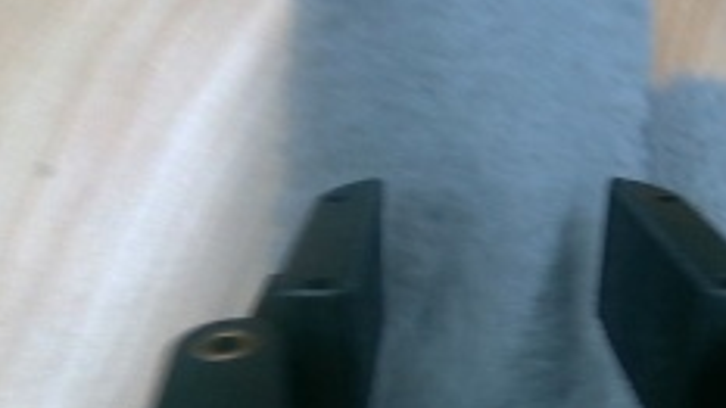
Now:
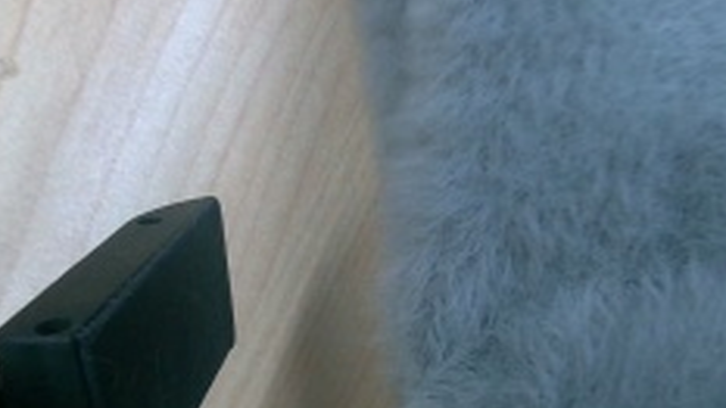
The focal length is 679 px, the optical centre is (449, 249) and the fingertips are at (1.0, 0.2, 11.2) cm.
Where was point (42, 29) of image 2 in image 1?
[74, 143]
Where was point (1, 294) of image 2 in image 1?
[24, 334]
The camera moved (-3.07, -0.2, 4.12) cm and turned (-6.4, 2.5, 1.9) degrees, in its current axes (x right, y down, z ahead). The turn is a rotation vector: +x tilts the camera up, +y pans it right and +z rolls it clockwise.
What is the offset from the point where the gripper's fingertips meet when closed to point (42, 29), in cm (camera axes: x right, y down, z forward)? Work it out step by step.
In image 1: (74, 143)
Lens distortion: small
Without the rotation = (74, 143) rotated by (6.4, -2.5, -1.9) degrees = (20, 74)
Disparity in y = 74 - 29 = 45 px
Pixels from centre = 74 - 249 = -175 px
Depth = (focal length * move down - pixels from centre * move ahead) / disparity = (679 * (-0.2) - (-175) * 4.12) / 45 = (-135.8 - (-721)) / 45 = 585.2 / 45 = 13.0 cm
Right of the camera = (x - centre x) * depth / focal length = (42 - 449) * 13.0 / 679 = -7.8 cm
Down from the camera = (y - centre y) * depth / focal length = (29 - 249) * 13.0 / 679 = -4.2 cm
From the fingertips = (right, down, depth) - fingertips = (-7.8, -4.2, 13.0) - (1.0, 0.2, 11.2) = (-8.8, -4.4, 1.8) cm
Would closing now pinch that exact spot? no
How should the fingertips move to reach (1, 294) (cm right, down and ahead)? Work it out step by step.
In image 1: (24, 334)
Lens distortion: small
Without the rotation = (24, 334) rotated by (6.4, -2.5, -1.9) degrees = (-12, 274)
Disparity in y = 274 - 294 = -20 px
Pixels from centre = 274 - 249 = 25 px
Depth = (focal length * move down - pixels from centre * move ahead) / disparity = (679 * (-0.2) - 25 * 4.12) / (-20) = (-135.8 - 103) / (-20) = -238.8 / (-20) = 11.9 cm
Right of the camera = (x - centre x) * depth / focal length = (1 - 449) * 11.9 / 679 = -7.9 cm
Down from the camera = (y - centre y) * depth / focal length = (294 - 249) * 11.9 / 679 = 0.8 cm
From the fingertips = (right, down, depth) - fingertips = (-7.9, 0.8, 11.9) - (1.0, 0.2, 11.2) = (-8.9, 0.6, 0.7) cm
Would closing now pinch that exact spot? no
